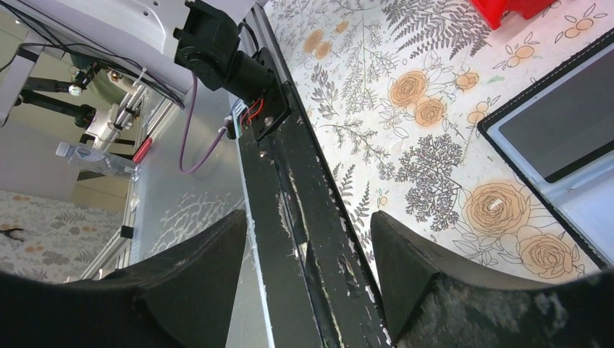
Pixel (270, 59) closer than pixel (24, 167)? Return a boolean.
True

Please determine how far apart pixel (357, 26) and pixel (149, 183) are. Answer in a sentence.
Pixel (149, 183) lies at a distance from pixel (357, 26) of about 23.7 in.

nearer the camera? pixel (523, 46) or pixel (17, 171)
Answer in a sentence.
Pixel (523, 46) and pixel (17, 171) differ in depth, and the closer of them is pixel (523, 46).

Is pixel (357, 26) more distant from the camera than 10 in? Return a boolean.
True

What's the camera depth reading for pixel (322, 312)? Answer in a sentence.
Pixel (322, 312) sits 11.2 in from the camera.

